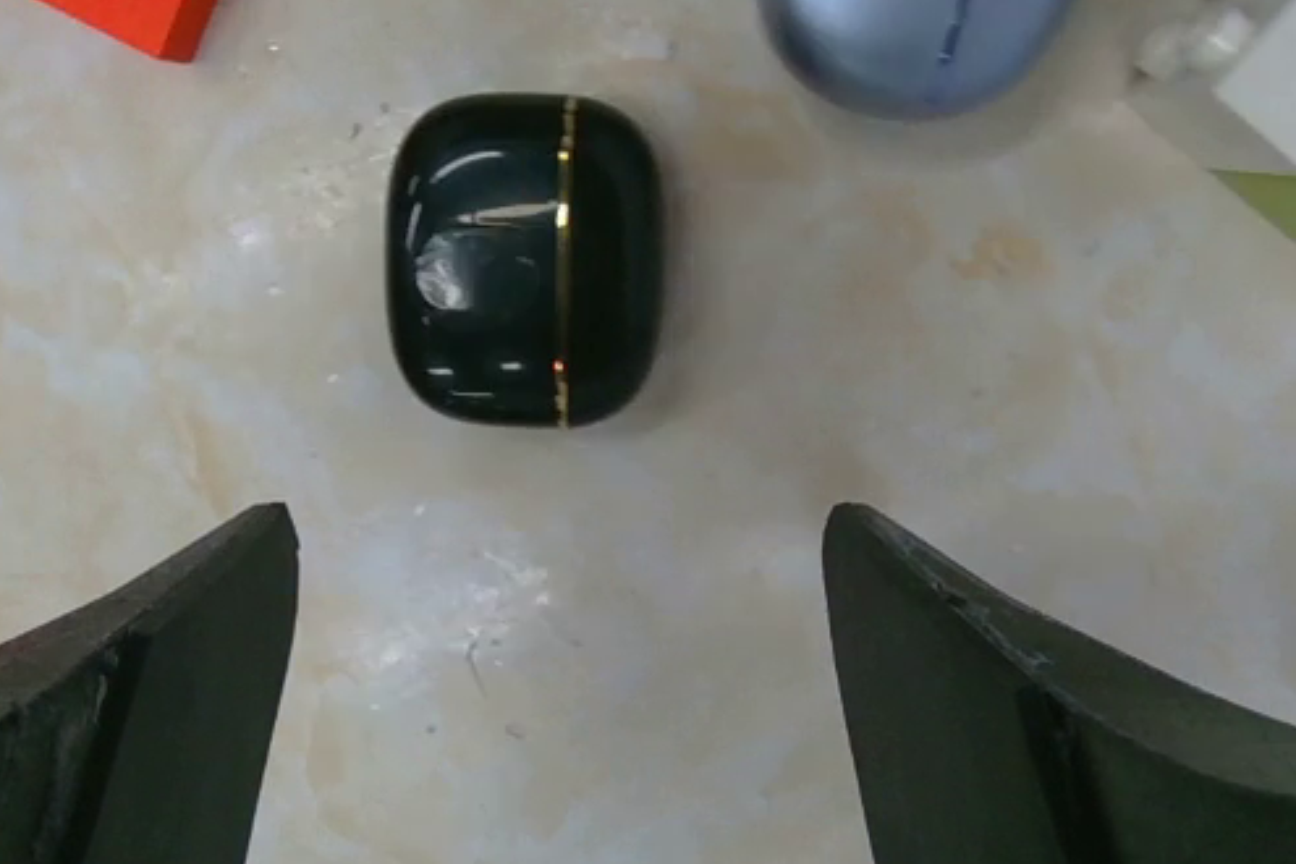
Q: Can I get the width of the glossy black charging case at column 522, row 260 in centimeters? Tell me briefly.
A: Looks like 4.3 centimetres.
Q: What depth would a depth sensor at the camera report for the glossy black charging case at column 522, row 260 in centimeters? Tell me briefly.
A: Its depth is about 17.1 centimetres.
